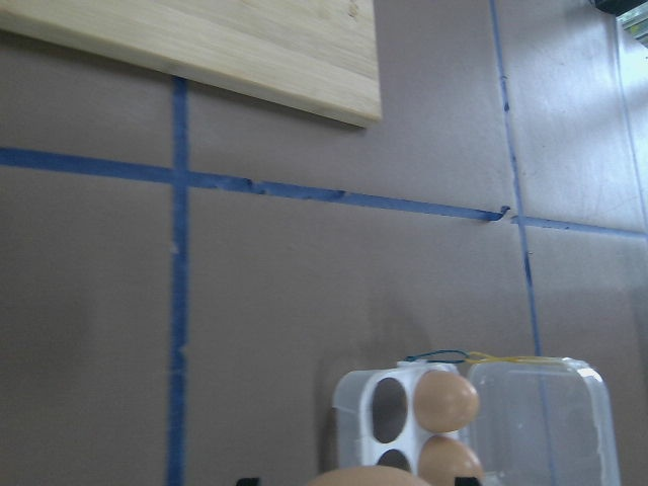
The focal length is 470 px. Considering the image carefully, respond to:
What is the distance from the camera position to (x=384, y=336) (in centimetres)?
37.3

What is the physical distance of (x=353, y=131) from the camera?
0.392 meters

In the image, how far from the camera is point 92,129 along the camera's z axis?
0.262m

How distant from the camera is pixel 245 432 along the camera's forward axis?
0.944 ft

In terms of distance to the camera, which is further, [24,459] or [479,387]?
[479,387]

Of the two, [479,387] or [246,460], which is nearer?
[246,460]

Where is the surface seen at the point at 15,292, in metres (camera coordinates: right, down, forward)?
(-0.149, 0.022, 0.227)

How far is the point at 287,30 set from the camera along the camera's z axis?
0.346 meters

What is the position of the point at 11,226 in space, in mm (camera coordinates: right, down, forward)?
(-154, -10, 230)

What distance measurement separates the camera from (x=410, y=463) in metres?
0.327

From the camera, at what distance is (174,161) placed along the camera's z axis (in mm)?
289

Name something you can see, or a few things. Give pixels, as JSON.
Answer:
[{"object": "box", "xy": [390, 404]}]

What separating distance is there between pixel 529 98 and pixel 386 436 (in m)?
0.479

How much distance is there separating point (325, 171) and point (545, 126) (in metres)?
0.397

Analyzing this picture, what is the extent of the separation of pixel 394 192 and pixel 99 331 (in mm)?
259

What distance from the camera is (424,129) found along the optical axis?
453mm

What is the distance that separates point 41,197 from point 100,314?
6.7cm

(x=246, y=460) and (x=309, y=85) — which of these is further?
(x=309, y=85)
